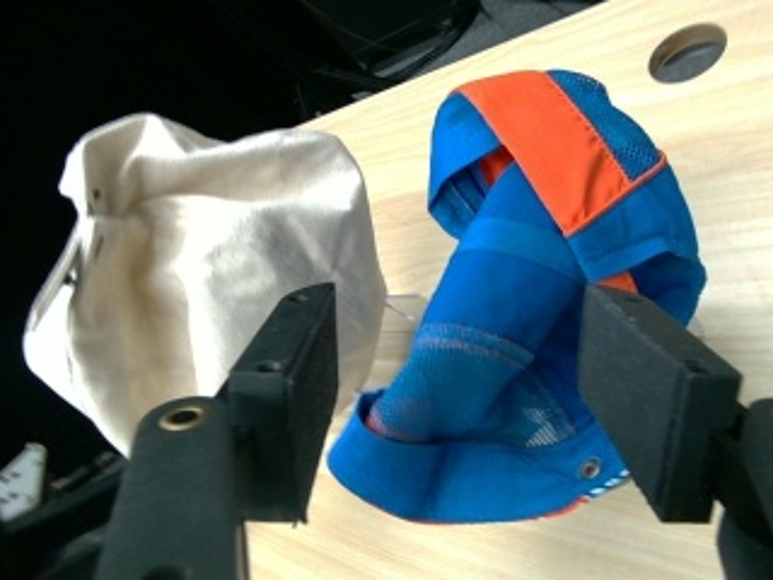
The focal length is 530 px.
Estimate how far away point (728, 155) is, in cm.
31.2
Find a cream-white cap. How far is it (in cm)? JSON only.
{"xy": [206, 264], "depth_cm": 23.7}
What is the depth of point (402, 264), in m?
0.457
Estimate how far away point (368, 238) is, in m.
0.285
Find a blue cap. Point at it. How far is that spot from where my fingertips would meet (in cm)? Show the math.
Where the fingertips would meet: at (456, 320), depth ≈ 11.2 cm
Blue cap: at (530, 315), depth ≈ 18.7 cm
Ahead = object depth − fingertip depth = 18.7 − 11.2 = 7.5 cm
Right of the fingertips ≈ 3.2 cm
Down from the fingertips ≈ 0.3 cm
Distance = √(ahead² + right² + down²) = √(7.5² + 3.2² + 0.3²) = 8.2 cm
